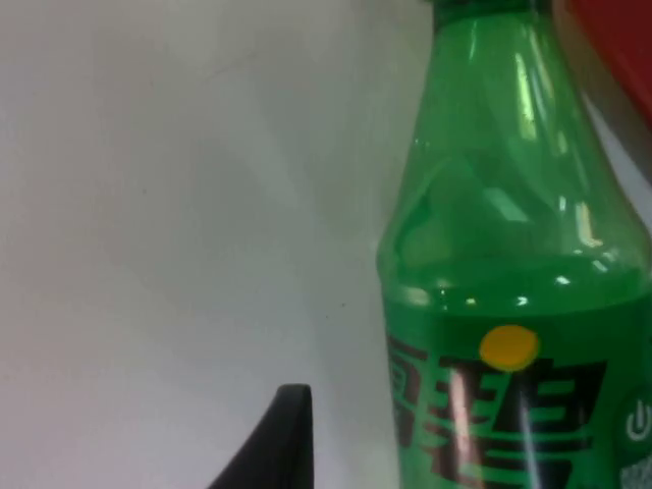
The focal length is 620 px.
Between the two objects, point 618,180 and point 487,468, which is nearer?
point 487,468

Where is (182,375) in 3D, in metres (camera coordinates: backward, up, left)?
(-0.171, -0.033, 0.040)

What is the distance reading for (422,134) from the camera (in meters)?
0.16

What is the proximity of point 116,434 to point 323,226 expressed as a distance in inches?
3.18

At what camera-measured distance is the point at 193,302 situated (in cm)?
16.8

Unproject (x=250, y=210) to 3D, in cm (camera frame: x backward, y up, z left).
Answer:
(-16.5, 1.2, 2.1)

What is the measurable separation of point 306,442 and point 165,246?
0.276 ft

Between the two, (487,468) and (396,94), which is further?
(396,94)

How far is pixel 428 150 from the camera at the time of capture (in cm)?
15.7

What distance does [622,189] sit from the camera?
0.17 m

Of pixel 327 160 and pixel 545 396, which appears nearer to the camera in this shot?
pixel 545 396

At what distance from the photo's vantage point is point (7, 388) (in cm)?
16.9

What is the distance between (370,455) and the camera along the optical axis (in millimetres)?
178

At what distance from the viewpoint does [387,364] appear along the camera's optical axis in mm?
174

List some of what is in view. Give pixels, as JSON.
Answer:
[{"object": "bottle", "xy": [514, 307]}]

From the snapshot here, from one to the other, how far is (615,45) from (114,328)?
0.14 metres

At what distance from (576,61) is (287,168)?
78 millimetres

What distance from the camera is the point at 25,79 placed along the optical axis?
0.513ft
